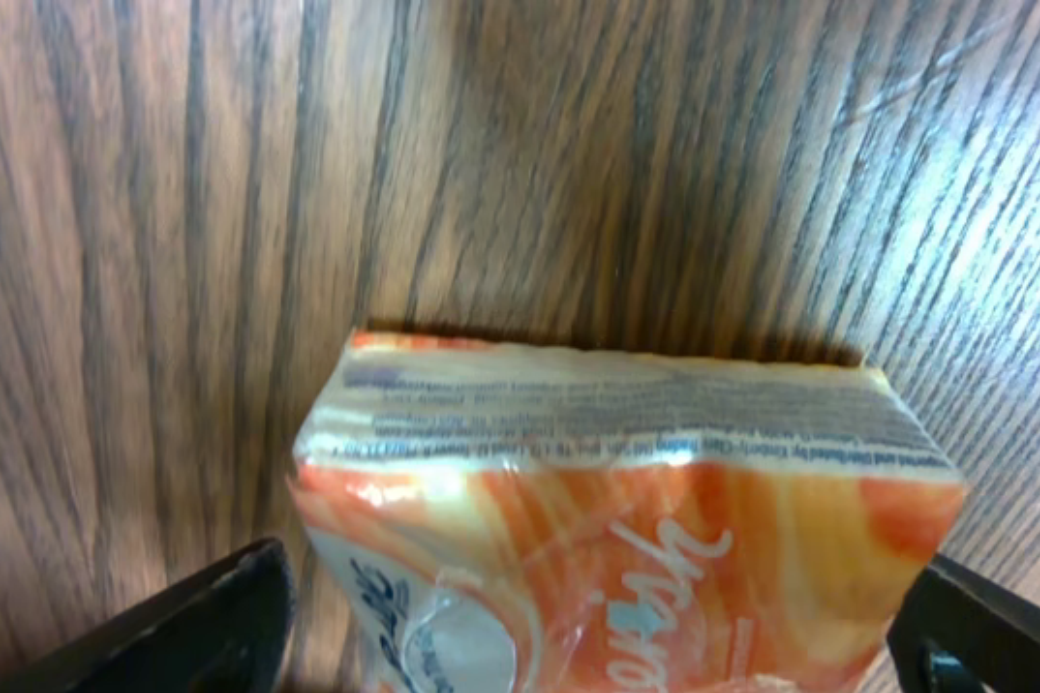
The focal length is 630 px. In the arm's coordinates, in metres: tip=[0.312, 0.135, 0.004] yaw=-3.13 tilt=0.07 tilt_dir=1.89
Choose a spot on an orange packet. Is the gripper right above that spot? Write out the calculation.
Orange packet: at (630, 523)
Spot straight below the gripper: (583, 517)
Offset right in the image ≈ 0.004 m
Offset up in the image ≈ 0.028 m
Image right, in the arm's axes = (cos(yaw), sin(yaw)) = (cos(-3.13), sin(-3.13)) = (-1.000, -0.012)
Image up, in the arm's axes = (-sin(yaw), cos(yaw)) = (0.012, -1.000)
Move = offset right · image right + offset up · image up = 0.004 · (-1.000, -0.012) + 0.028 · (0.012, -1.000) = (-0.004, -0.028) m
Goal = tip + move = (0.312, 0.135) + (-0.004, -0.028) = (0.308, 0.107) m
Length of the move = √((-0.004)² + (-0.028)²) = 0.028 m
Lined up (within 0.02 m)? 0.028 ≥ 0.02, so no
